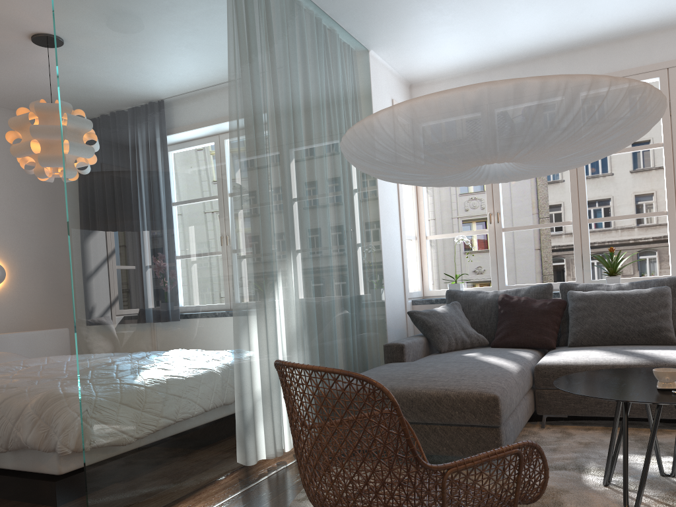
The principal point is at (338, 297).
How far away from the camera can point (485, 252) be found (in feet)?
201

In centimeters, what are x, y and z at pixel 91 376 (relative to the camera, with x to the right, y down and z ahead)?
(-87, 28, 205)

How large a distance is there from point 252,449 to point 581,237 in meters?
3.34

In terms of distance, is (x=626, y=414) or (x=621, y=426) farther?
(x=621, y=426)

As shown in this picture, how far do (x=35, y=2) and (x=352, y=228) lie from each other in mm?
2389

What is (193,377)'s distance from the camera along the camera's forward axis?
8.29 feet

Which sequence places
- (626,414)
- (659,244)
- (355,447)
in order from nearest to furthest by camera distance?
(355,447) → (626,414) → (659,244)

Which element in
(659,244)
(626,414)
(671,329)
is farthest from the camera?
(659,244)

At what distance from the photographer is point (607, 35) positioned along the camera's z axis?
4563mm

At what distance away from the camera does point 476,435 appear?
2732 millimetres

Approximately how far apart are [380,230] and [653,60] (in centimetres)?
249

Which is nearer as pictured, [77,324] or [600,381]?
[77,324]

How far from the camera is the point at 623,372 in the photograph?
264cm

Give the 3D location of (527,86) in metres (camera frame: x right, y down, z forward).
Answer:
(0.68, -0.76, 2.09)

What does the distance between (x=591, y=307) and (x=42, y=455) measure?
3.47 metres

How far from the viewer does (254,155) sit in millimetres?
3043

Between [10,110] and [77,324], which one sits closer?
[77,324]

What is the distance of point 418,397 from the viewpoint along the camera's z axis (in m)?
2.84

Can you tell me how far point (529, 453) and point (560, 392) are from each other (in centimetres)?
192

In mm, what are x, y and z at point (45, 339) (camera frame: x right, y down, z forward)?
(-2560, 369, 5105)

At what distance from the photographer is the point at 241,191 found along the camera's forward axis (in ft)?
9.60

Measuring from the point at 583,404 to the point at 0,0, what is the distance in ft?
13.8

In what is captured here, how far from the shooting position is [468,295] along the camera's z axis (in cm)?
462
